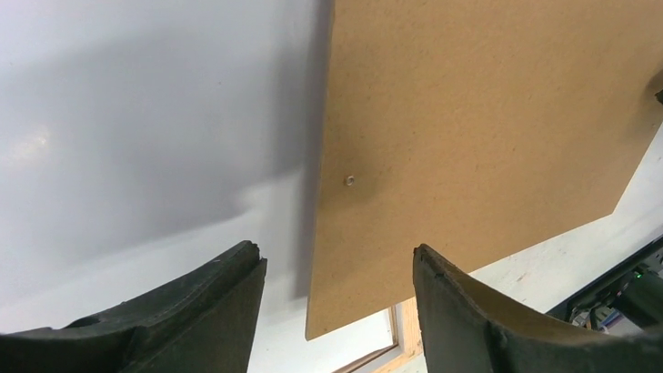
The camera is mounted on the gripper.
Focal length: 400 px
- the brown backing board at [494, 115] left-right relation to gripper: Right
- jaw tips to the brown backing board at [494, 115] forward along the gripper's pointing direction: 8 cm
